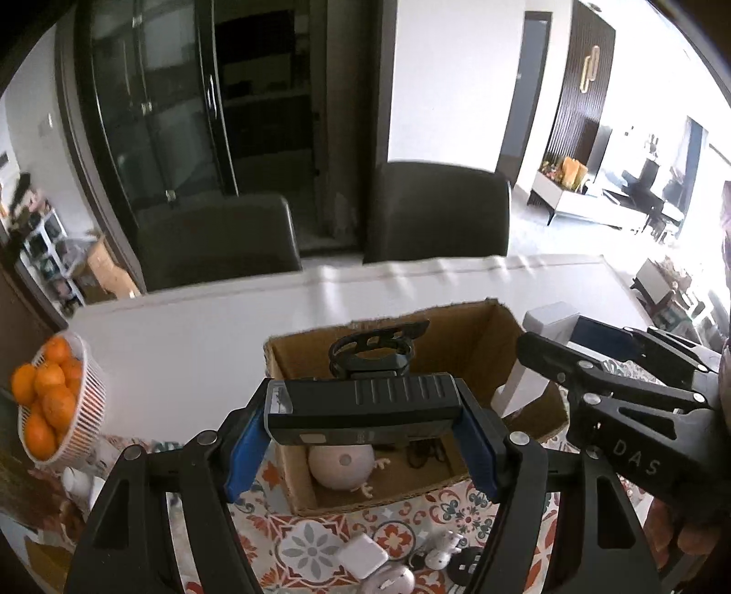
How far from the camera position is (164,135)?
0.88m

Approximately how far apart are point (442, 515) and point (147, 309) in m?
0.60

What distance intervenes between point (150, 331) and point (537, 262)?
2.668 feet

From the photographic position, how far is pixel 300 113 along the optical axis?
1.98m

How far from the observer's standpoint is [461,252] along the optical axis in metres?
0.69

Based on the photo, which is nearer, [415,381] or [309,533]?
[415,381]

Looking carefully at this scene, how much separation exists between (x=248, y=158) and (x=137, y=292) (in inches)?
66.07

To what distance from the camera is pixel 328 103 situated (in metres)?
1.07

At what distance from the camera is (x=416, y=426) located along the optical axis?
94 mm

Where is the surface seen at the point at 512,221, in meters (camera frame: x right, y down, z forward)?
(1.270, -0.758, 2.057)

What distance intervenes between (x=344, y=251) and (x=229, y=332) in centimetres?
135.8

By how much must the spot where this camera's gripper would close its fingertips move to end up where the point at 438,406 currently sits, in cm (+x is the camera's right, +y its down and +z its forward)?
(2.7, -0.1, -3.7)

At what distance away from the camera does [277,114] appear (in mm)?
1954

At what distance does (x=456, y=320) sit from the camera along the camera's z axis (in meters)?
0.27

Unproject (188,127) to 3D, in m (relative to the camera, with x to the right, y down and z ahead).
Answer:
(-0.797, -0.840, 0.894)

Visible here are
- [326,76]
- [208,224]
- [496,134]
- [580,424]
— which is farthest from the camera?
[496,134]

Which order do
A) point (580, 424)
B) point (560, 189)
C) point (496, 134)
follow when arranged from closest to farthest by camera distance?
point (580, 424), point (496, 134), point (560, 189)

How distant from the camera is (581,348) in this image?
0.40 meters

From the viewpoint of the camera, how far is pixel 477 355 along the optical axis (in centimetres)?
32.3

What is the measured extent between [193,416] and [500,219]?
2.600 feet

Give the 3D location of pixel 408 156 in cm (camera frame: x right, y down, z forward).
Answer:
(21.1, -71.4, 115.1)

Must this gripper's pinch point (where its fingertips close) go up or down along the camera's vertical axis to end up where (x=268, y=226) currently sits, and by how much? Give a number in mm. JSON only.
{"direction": "up", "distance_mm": 192}

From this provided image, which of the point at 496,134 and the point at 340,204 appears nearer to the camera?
the point at 496,134

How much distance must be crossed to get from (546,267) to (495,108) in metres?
0.98

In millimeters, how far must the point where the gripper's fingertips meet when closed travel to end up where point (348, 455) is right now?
175

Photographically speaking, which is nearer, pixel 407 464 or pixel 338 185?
pixel 407 464

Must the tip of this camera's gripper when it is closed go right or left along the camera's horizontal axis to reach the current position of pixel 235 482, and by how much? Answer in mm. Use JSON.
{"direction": "left", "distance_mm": 36}
